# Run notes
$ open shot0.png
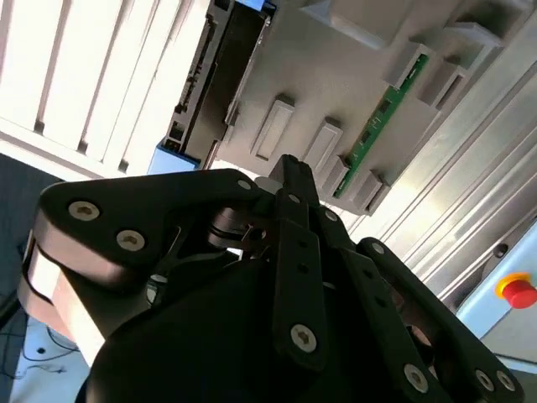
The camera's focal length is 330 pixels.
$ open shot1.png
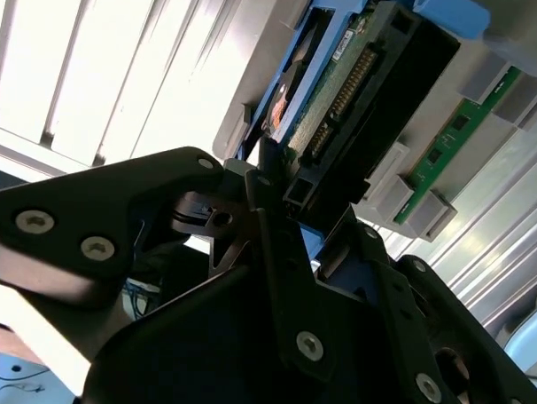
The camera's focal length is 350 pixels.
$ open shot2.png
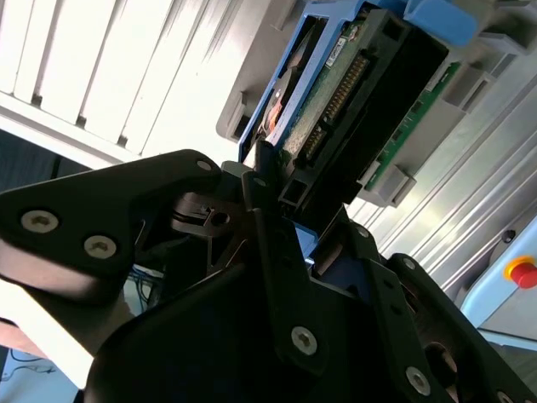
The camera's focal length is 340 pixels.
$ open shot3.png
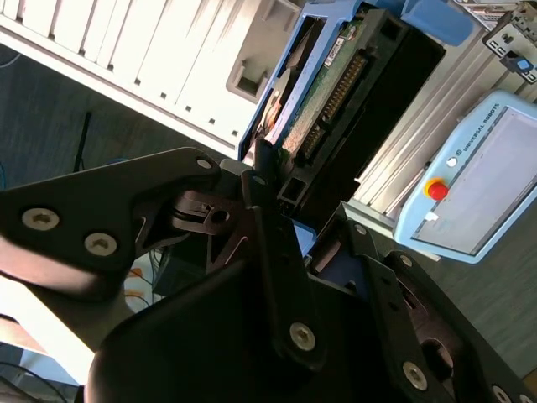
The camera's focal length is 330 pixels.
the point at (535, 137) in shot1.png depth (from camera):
0.284 m
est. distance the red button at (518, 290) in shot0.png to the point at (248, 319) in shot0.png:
0.371 m
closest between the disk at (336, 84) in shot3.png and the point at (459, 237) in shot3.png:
The disk at (336, 84) in shot3.png
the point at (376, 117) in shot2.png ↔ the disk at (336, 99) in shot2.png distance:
0.014 m
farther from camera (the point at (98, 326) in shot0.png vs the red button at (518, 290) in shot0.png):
The red button at (518, 290) in shot0.png
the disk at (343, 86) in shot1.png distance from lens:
0.101 m
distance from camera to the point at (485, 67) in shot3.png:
0.501 m
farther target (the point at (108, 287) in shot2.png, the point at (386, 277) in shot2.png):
The point at (386, 277) in shot2.png
